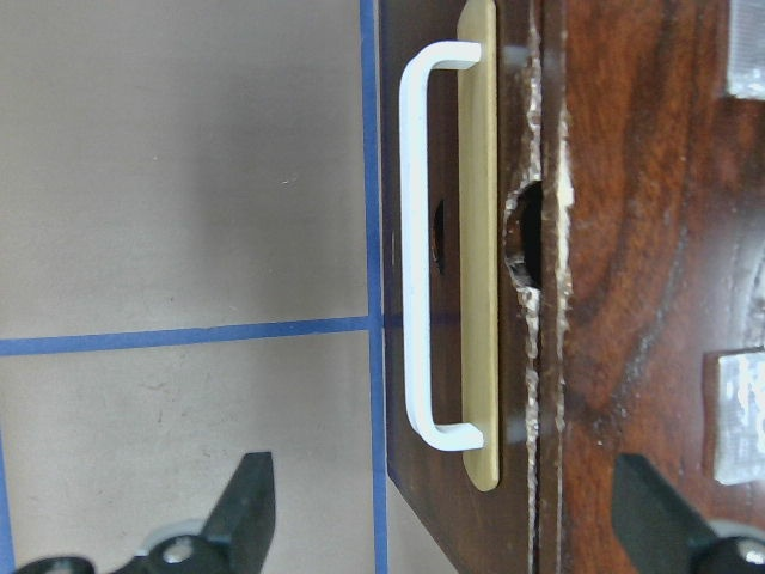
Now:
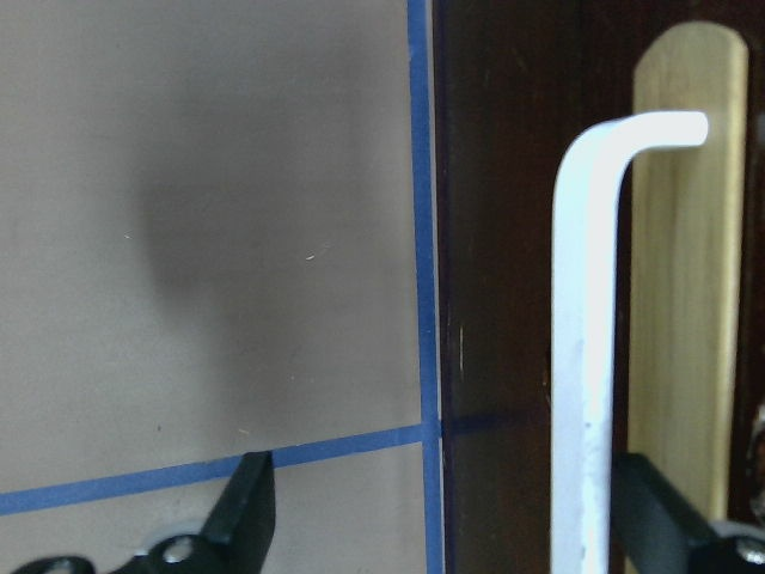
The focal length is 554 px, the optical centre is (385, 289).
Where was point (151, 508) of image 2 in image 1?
[163, 359]
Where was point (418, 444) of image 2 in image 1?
[365, 331]
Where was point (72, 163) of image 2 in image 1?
[118, 104]
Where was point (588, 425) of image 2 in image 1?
[421, 222]
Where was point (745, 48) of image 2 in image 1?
[493, 5]
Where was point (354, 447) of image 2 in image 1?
[316, 329]
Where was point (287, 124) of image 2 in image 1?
[270, 85]
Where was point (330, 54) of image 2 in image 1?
[302, 36]
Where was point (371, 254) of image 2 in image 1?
[330, 183]
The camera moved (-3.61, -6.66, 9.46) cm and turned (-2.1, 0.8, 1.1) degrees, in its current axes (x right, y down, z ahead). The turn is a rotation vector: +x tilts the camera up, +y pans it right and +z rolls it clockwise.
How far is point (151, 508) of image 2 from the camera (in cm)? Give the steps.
In image 1: (163, 359)
Lens distortion: small
Corrected for the turn = (163, 359) rotated by (2.1, -0.8, -1.1) degrees = (156, 343)
Shift in y = 343 - 508 = -165 px
Pixels from centre = 343 - 289 = 54 px
Depth = (focal length × move down - pixels from centre × move ahead) / shift = (554 × (-6.66) - 54 × 9.46) / (-165) = (-3689.64 - 510.84) / (-165) = -4200.48 / (-165) = 25.5 cm
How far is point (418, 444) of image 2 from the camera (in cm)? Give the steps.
In image 1: (365, 331)
Lens distortion: small
Corrected for the turn = (365, 331) rotated by (2.1, -0.8, -1.1) degrees = (358, 311)
Shift in y = 311 - 444 = -133 px
Pixels from centre = 311 - 289 = 22 px
Depth = (focal length × move down - pixels from centre × move ahead) / shift = (554 × (-6.66) - 22 × 9.46) / (-133) = (-3689.64 - 208.12) / (-133) = -3897.76 / (-133) = 29.3 cm
